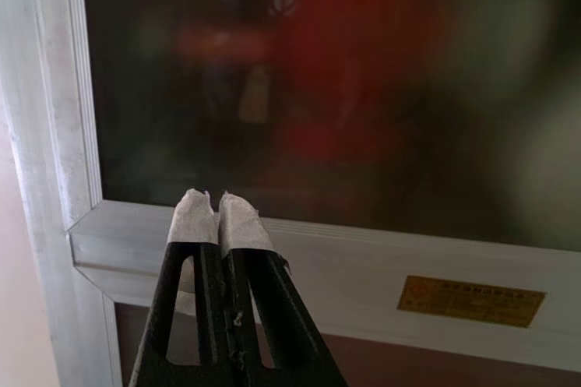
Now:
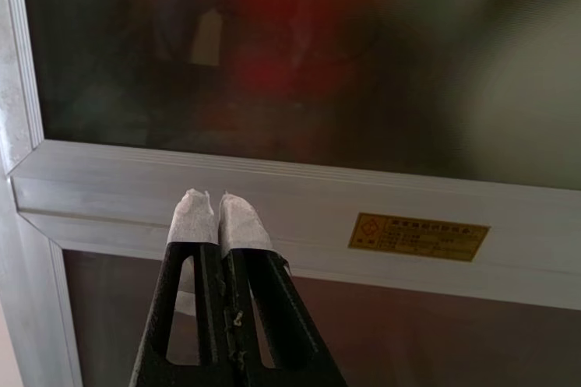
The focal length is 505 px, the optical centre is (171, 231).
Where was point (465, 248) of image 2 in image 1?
[520, 313]
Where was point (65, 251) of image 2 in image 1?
[116, 304]
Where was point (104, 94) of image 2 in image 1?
[159, 159]
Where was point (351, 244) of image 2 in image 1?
[400, 306]
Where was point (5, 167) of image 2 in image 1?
[65, 224]
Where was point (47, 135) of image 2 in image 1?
[106, 196]
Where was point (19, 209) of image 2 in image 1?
[76, 263]
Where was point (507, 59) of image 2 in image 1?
[554, 129]
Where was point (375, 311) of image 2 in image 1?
[426, 375]
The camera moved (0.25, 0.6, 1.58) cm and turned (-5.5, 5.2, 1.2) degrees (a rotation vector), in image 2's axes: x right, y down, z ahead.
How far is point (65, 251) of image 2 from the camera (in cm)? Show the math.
Same point in image 1: (116, 304)
Lens distortion: small
Corrected for the turn = (116, 304) rotated by (5.5, -5.2, -1.2) degrees = (71, 257)
Shift in x = 71 - 65 = 6 px, too small to triangulate
Estimated depth ≈ 42.1 cm
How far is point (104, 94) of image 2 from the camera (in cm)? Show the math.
Same point in image 1: (159, 159)
Lens distortion: small
Corrected for the turn = (159, 159) rotated by (5.5, -5.2, -1.2) degrees = (110, 109)
Shift in y = 109 - 94 = 15 px
Pixels from centre = 109 - 231 = -122 px
Depth = (focal length * move down - pixels from centre * move ahead) / shift = (505 * 0.6 - (-122) * 1.58) / 15 = (303 - (-192.76)) / 15 = 495.76 / 15 = 33.1 cm
